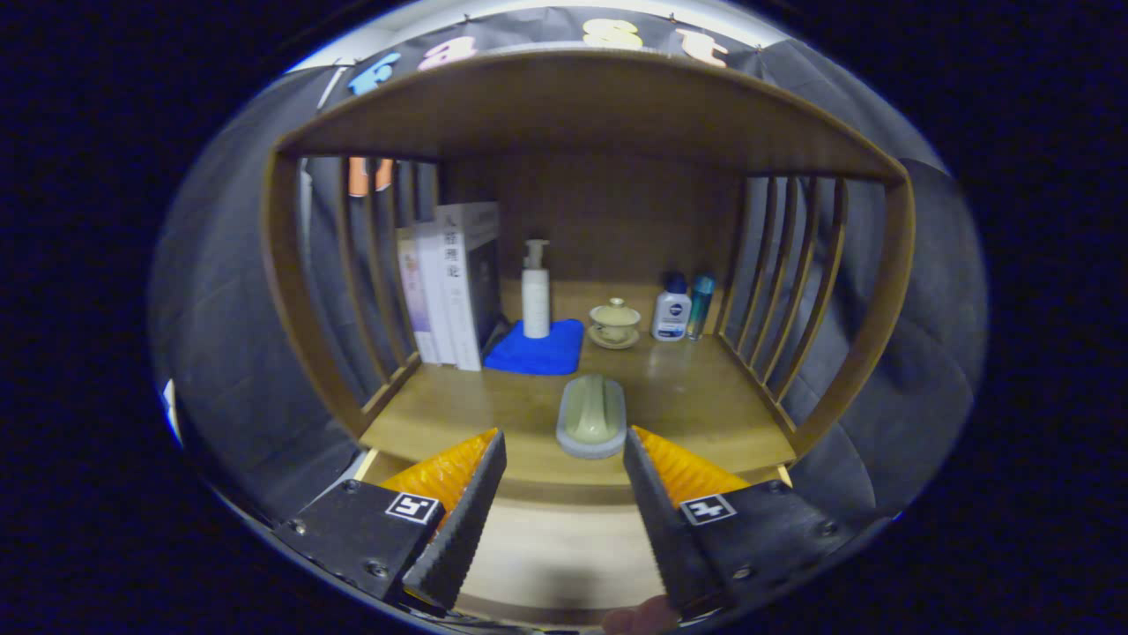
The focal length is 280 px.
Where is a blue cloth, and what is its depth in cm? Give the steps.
Location: (546, 355)
Edges: (494, 347), (580, 347)
Size in the image = 580 - 494 = 86 px
True size ≈ 13.1 cm
Distance from the camera = focal length * true size / size in the image = 280 * 13.1 / 86 = 42.7 cm
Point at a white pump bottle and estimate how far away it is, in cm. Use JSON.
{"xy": [534, 276], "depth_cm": 44.3}
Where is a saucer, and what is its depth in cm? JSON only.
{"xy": [628, 342], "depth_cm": 46.2}
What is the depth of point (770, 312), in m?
0.339
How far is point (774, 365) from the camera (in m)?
0.327
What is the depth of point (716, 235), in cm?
43.7
